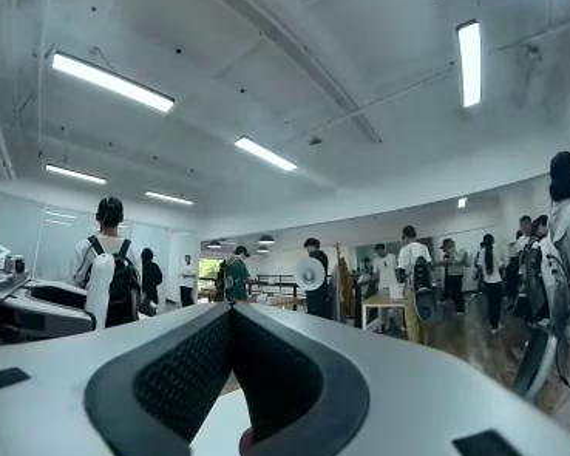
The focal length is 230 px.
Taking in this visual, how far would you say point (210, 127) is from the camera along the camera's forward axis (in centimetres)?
361.9

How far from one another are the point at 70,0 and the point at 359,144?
15.413 ft

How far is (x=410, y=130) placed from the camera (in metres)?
3.604

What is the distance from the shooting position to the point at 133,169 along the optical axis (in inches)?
189.29

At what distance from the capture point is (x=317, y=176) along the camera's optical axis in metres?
4.642

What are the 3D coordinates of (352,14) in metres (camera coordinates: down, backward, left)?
(-1.963, -1.700, -0.757)

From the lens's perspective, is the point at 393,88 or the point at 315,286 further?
the point at 393,88

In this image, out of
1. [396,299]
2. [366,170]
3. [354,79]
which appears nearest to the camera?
[354,79]

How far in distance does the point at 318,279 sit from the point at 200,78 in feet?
9.259

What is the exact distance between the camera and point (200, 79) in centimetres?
251.5

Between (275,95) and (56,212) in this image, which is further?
(56,212)

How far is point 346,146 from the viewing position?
4.259 m

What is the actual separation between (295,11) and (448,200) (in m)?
3.270

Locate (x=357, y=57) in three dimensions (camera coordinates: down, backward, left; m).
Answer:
(-1.866, -2.248, -0.909)

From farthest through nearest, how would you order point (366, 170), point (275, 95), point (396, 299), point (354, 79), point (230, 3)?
point (366, 170), point (396, 299), point (275, 95), point (354, 79), point (230, 3)

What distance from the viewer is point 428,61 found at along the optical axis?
87.59 inches

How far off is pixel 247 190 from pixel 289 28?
4.210 meters

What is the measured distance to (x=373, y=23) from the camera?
5.897 feet

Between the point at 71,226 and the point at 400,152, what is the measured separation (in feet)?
22.455

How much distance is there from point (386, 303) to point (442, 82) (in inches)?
118.47

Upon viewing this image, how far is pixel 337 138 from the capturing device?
157.27 inches

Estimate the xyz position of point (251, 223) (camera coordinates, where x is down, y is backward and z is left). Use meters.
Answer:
(-0.102, -5.619, 0.810)
